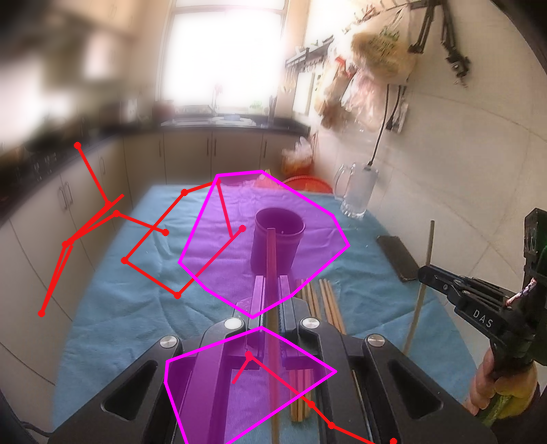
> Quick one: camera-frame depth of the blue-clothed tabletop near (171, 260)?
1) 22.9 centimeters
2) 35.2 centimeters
2
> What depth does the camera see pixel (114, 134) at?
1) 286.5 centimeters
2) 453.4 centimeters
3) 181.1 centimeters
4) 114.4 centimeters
4
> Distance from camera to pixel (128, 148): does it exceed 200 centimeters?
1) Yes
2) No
2
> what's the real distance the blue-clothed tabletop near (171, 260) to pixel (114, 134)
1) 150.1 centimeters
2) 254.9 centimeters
1
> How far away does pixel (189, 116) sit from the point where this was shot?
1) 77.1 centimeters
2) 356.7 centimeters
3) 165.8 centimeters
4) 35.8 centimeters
3
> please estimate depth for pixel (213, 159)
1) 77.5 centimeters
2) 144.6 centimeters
2
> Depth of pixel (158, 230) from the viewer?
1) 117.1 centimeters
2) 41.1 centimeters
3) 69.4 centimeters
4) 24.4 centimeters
2
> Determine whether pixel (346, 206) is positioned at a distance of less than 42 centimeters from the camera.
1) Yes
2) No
2
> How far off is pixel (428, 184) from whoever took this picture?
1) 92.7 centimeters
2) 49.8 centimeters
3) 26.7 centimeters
2
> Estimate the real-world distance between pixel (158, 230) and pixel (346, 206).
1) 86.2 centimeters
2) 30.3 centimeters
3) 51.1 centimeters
3
